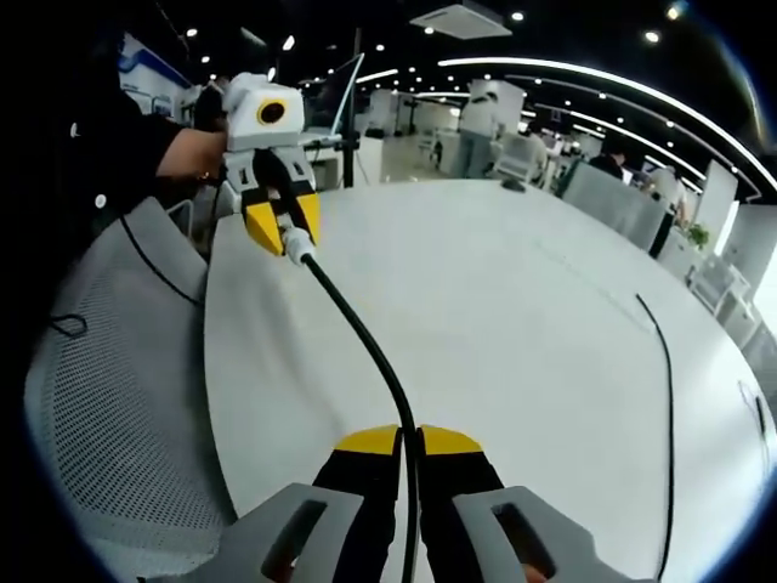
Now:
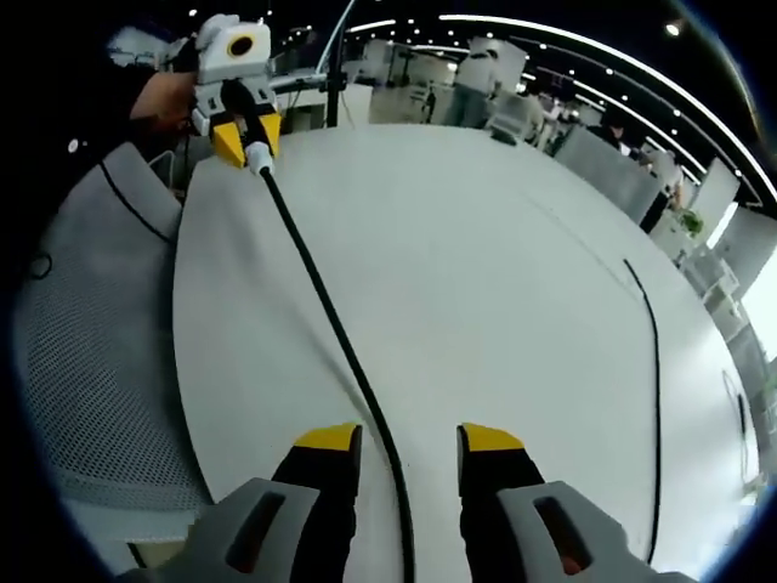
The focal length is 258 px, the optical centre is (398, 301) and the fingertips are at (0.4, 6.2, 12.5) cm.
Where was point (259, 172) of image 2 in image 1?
[300, 260]
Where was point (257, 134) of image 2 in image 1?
[296, 218]
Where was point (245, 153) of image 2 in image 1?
[283, 240]
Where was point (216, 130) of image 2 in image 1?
[249, 210]
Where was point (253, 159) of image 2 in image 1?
[291, 246]
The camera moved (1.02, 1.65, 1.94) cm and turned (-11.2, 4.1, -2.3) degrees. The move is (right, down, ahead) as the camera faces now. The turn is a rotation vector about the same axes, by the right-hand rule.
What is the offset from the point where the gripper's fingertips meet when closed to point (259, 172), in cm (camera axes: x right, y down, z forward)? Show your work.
In image 1: (300, 260)
Lens distortion: too large to triangulate
Estimated depth ≈ 15.5 cm
Right of the camera ≈ -10.4 cm
Down from the camera ≈ -9.6 cm
Offset = (right, down, depth) − fingertips = (-10.4, -9.6, 15.5) − (0.4, 6.2, 12.5) = (-10.8, -15.8, 3.0) cm
Would closing now pinch that exact spot? no
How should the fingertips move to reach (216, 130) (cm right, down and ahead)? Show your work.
In image 1: (249, 210)
Lens distortion: too large to triangulate
Estimated depth ≈ 13.6 cm
Right of the camera ≈ -15.0 cm
Down from the camera ≈ -14.1 cm
Offset = (right, down, depth) − fingertips = (-15.0, -14.1, 13.6) − (0.4, 6.2, 12.5) = (-15.4, -20.3, 1.1) cm
Would closing now pinch that exact spot? no
